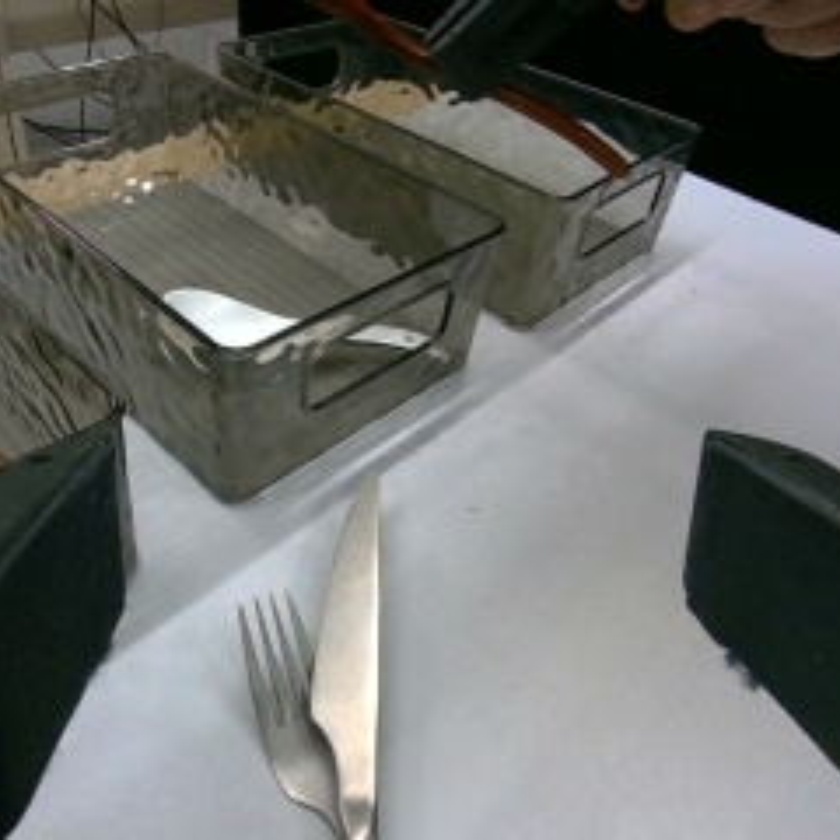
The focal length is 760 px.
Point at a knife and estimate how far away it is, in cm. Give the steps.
Location: (344, 687)
Opposite edges: (317, 657), (376, 658)
Size in the image = sqrt((376 - 317)**2 + (658 - 657)**2) = 59 px
Real size ~ 1.9 cm
Distance = focal length * real size / size in the image = 760 * 1.9 / 59 = 24.5 cm
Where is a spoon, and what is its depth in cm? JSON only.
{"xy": [236, 323], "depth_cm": 35.4}
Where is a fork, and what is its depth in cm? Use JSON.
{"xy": [299, 747], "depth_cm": 22.7}
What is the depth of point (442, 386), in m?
0.361
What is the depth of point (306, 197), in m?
0.413
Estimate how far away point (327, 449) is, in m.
0.320
